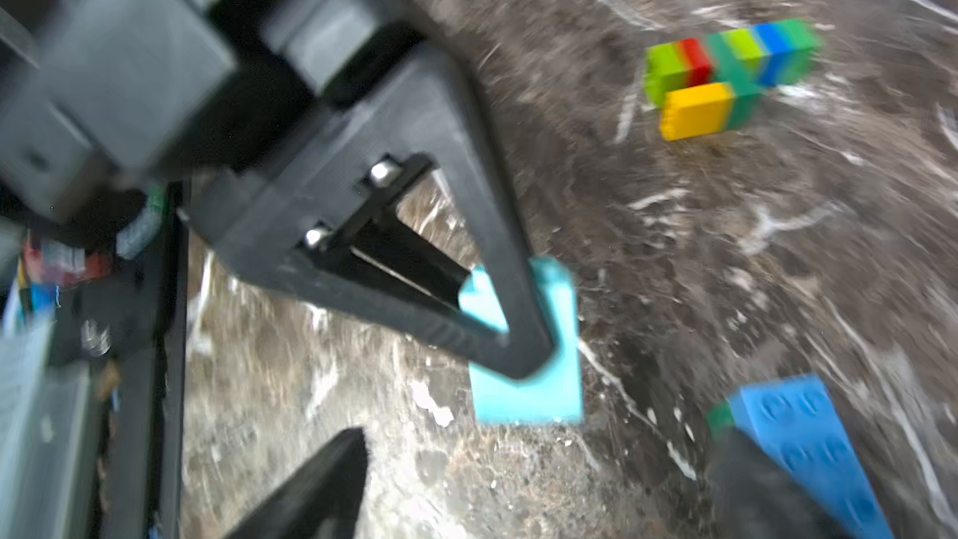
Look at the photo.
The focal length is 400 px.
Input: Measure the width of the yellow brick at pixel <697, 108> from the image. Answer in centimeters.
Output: 3.3 centimeters
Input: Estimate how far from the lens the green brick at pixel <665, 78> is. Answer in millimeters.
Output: 293 millimeters
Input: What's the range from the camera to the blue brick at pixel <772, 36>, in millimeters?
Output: 297 millimeters
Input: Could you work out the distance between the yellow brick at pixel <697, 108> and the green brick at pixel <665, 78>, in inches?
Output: 1.3 inches
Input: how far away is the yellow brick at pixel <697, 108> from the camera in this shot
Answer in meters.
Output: 0.276 meters
